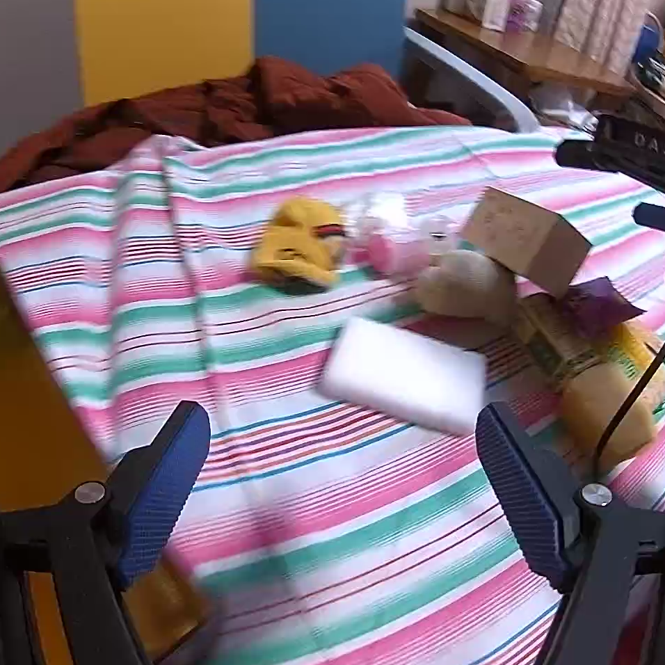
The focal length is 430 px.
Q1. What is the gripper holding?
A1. The gripper isn't holding anything.

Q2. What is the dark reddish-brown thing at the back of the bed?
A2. A crumpled piece of fabric

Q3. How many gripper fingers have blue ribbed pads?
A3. Two

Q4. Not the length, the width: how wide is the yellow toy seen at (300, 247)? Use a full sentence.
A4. The true width of the yellow toy seen at (300, 247) is 5.8 cm.

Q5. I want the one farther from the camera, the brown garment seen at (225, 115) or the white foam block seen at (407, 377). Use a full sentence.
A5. Of the brown garment seen at (225, 115) and the white foam block seen at (407, 377), the one with the larger depth is the brown garment.

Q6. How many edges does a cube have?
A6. Twelve

